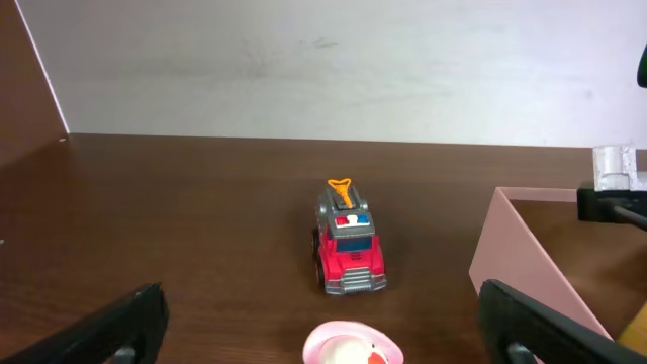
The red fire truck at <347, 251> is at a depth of 0.297 m.
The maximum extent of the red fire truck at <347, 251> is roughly 0.107 m.
